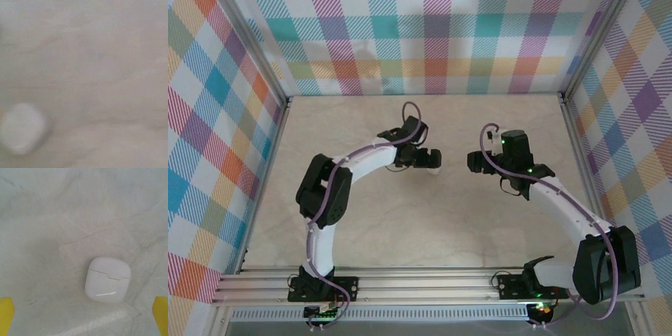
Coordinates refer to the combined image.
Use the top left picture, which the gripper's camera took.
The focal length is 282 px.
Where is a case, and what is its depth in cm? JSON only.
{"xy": [20, 128], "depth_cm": 28.9}
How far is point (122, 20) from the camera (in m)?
0.309
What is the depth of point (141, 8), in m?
0.309
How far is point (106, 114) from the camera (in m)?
0.272
